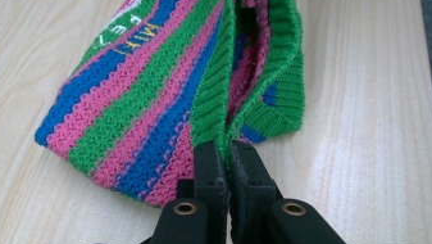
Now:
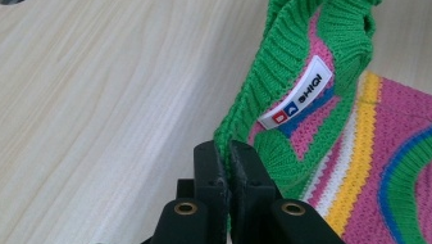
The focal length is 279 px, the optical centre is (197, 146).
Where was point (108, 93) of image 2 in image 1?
out of view
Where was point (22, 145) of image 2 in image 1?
out of view
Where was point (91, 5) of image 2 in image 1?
out of view
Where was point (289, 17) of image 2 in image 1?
out of view
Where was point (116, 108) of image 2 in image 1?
out of view
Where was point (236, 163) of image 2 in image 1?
on the gripper
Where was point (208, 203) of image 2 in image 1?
on the gripper
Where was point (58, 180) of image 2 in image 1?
out of view
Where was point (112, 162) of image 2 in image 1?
out of view
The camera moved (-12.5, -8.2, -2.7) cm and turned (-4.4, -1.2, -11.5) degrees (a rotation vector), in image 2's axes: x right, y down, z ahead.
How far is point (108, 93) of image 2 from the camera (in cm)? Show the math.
Match in image 1: out of view, so can't triangulate
Depth ≈ 23.0 cm
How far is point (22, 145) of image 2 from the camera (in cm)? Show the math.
Match in image 1: out of view, so can't triangulate
Depth ≈ 21.5 cm
